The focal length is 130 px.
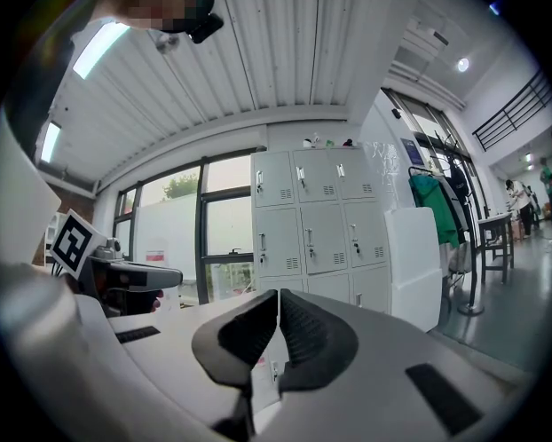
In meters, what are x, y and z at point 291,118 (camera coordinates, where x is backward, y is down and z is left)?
(-1.557, -1.384, -0.202)

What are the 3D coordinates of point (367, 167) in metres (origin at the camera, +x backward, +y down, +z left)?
(-0.885, -0.422, -0.712)

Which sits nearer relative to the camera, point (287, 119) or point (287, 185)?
point (287, 185)

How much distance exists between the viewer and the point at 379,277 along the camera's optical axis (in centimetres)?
72.3

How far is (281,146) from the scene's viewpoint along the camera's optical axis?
5.055ft

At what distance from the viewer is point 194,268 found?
1.619m

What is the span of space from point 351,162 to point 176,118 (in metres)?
2.348

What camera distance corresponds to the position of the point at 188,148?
67.51 inches

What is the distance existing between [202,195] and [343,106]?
2.422 meters

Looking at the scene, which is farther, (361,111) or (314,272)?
(361,111)

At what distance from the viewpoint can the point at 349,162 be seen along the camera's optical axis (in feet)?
2.972

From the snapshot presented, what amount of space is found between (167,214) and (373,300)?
2753 millimetres

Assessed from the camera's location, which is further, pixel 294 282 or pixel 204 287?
pixel 204 287

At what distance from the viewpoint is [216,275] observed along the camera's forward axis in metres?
1.618

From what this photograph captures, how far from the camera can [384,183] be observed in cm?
87.8

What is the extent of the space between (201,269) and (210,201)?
941 mm

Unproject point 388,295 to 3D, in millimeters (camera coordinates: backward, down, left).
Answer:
(-688, 510, -773)

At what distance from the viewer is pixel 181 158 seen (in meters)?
1.873

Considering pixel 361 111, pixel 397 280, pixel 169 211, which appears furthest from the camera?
pixel 169 211

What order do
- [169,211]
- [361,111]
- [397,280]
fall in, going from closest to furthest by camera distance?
[397,280], [361,111], [169,211]

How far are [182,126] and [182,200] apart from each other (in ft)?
3.808

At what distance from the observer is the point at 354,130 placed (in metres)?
1.509

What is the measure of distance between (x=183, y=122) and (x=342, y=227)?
2.477m
